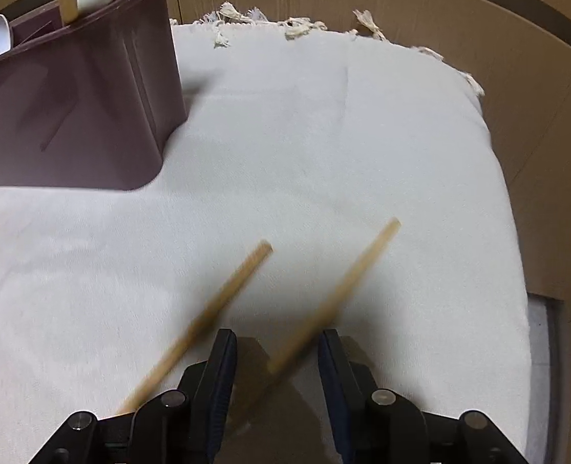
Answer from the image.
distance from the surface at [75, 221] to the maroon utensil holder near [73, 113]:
7 centimetres
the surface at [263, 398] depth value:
11 centimetres
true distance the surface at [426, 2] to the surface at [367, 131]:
17 centimetres
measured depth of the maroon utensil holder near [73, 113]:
12 centimetres
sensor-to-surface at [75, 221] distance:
15 centimetres
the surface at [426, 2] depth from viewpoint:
21 centimetres
